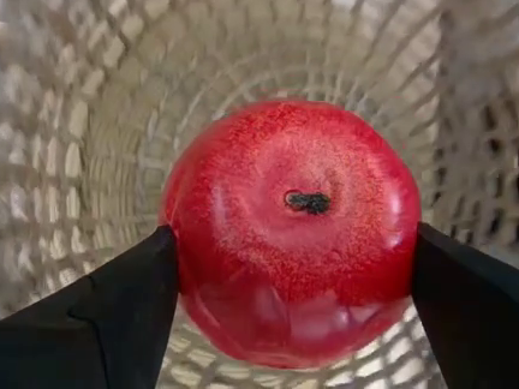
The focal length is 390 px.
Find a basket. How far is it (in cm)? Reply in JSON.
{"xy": [226, 27], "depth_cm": 30.9}
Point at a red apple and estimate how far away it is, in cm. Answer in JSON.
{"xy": [290, 210], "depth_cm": 9.2}
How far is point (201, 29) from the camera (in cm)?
31.0
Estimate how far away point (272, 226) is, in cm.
9.1
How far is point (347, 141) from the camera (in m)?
0.099
